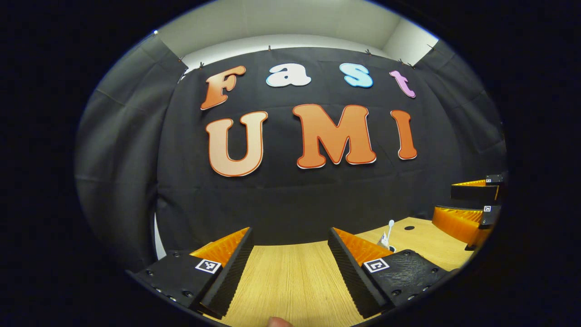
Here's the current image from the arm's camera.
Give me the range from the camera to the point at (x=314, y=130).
about 17 inches

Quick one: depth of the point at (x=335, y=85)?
about 17 inches

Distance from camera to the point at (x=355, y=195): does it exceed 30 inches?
no

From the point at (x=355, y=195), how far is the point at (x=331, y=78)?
about 18 inches

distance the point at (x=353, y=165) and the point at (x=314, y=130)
about 7 inches

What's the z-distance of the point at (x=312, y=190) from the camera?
about 17 inches

